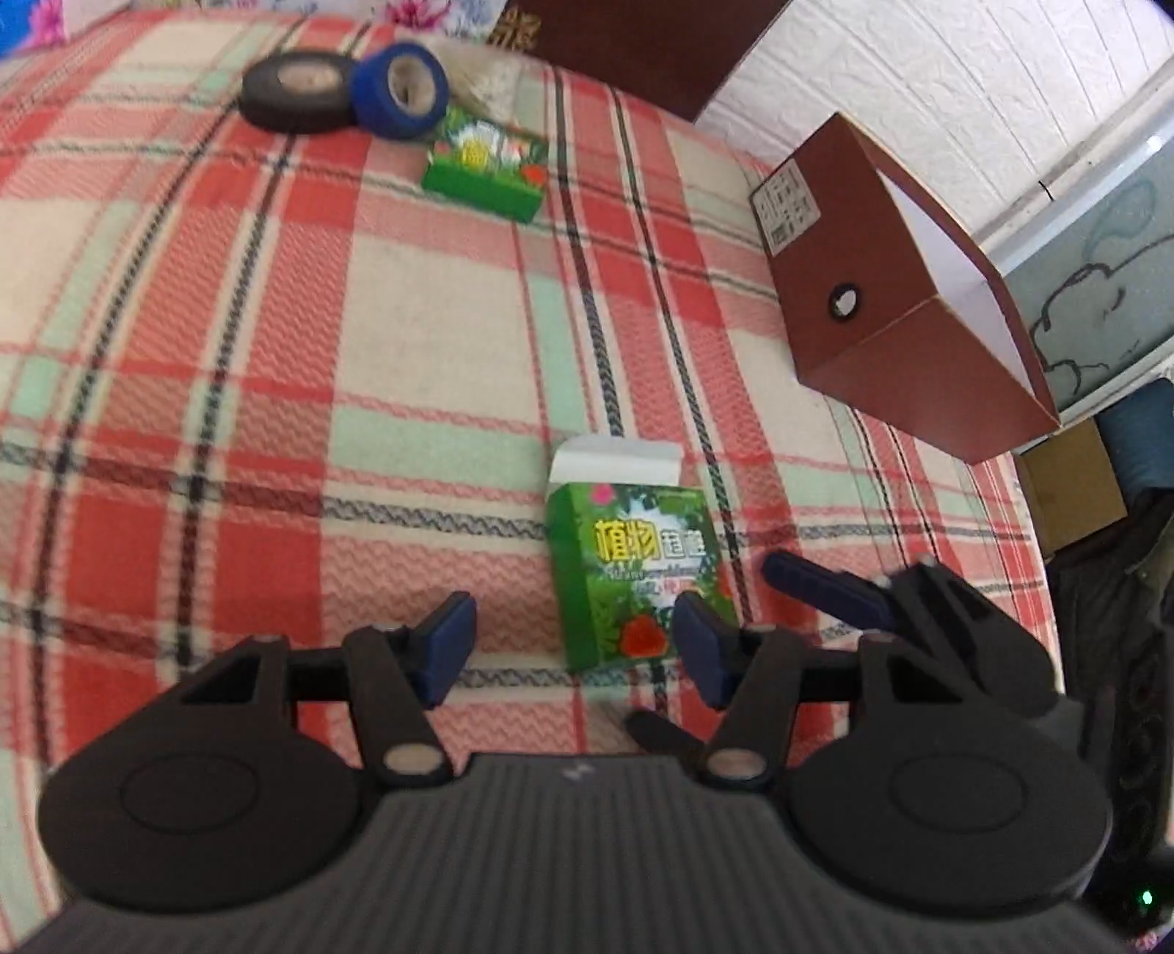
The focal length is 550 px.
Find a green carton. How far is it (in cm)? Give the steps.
Pixel: (637, 569)
Opposite edges: (625, 485), (653, 660)
Size in the image = √((653 - 625)² + (660 - 485)²) = 177 px
Physical size ≈ 5.9 cm
Distance from the camera = focal length × physical size / size in the image = 550 × 5.9 / 177 = 18.3 cm
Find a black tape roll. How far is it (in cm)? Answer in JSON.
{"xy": [298, 92], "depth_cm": 20.3}
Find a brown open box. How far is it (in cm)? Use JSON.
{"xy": [903, 294], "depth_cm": 24.4}
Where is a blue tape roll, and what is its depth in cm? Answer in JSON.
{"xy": [400, 89], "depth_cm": 22.1}
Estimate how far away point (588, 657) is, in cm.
15.9
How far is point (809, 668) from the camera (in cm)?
8.7
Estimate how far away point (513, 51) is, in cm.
35.4
